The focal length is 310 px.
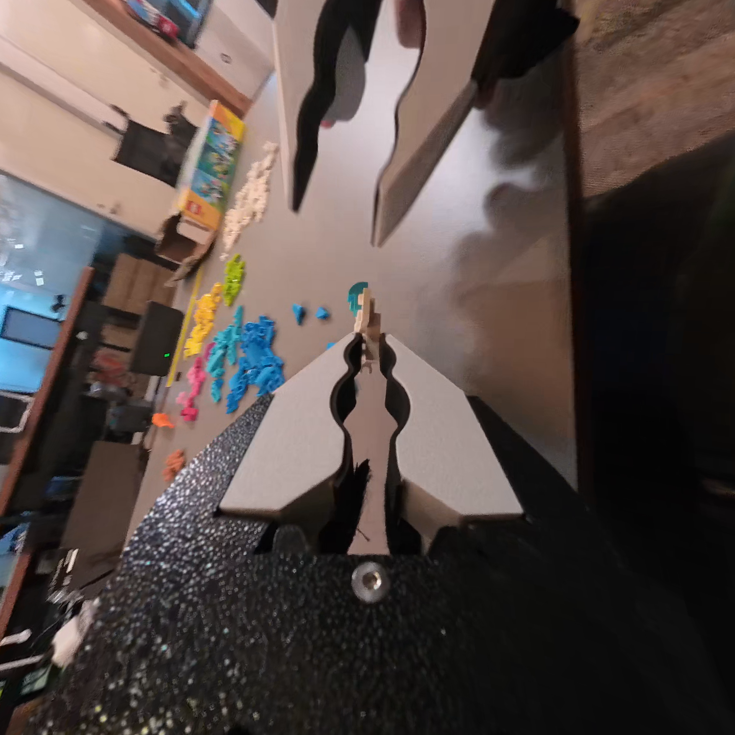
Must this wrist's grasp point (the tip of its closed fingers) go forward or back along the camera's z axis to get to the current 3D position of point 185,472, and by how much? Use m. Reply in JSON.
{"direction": "back", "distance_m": 0.081}

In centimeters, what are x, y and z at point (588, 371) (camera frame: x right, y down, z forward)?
(8.2, 0.1, 11.5)

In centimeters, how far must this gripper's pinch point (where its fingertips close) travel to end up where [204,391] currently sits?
31.7

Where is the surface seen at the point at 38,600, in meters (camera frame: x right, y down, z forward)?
(-1.339, 0.948, 1.255)

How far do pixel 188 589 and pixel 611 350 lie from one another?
19.3 centimetres

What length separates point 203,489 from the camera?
0.07 metres

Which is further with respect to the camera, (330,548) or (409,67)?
(409,67)

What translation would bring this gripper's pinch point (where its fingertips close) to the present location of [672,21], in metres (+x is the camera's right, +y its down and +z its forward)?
(0.754, -0.842, 0.612)

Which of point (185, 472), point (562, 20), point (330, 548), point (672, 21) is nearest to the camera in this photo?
point (185, 472)

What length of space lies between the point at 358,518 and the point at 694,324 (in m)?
0.18

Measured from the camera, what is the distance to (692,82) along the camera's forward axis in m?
0.70

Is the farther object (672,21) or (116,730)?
(672,21)

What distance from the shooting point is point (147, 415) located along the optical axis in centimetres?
54.6

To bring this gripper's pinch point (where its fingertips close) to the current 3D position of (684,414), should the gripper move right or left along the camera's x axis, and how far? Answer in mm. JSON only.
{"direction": "right", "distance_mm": 132}

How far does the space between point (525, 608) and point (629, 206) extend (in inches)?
8.92

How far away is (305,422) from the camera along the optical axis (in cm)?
8.5

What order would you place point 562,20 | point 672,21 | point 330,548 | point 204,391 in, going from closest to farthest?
1. point 562,20
2. point 330,548
3. point 204,391
4. point 672,21

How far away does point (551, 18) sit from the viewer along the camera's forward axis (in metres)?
0.12

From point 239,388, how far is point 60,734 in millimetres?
280

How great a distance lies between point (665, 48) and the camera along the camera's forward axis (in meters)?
0.76

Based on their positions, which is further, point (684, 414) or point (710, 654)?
point (684, 414)

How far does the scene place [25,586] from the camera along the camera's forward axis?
123.6 cm

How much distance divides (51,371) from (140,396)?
2.37 meters

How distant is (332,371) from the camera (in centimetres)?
10.5

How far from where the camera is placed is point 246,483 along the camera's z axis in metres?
0.07

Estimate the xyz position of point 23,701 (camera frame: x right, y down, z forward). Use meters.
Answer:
(-1.773, 1.721, 1.589)

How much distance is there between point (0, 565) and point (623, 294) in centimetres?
330.7
